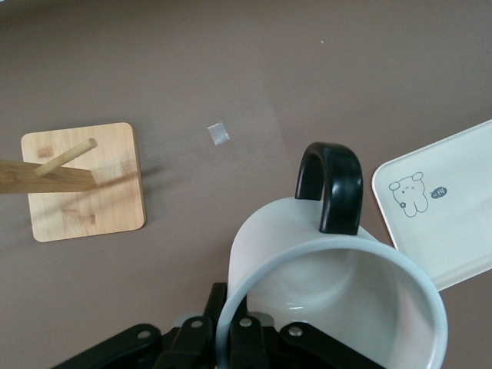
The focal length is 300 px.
> If a second camera were placed far out along the first camera's view direction, facing back at it, which object would it see as more distant, the cup or the bear drawing?
The cup
> If I'm facing the camera, should I look to my left or right of the black loop handle to find the bear drawing?
Left
> First claim: the bear drawing is nearer the camera than the cup. Second claim: the cup is nearer the camera than the bear drawing. Which is false, the second claim or the first claim?
The first claim
> Which side of the cup, right or left in the camera view, faces away from the bear drawing?
Left
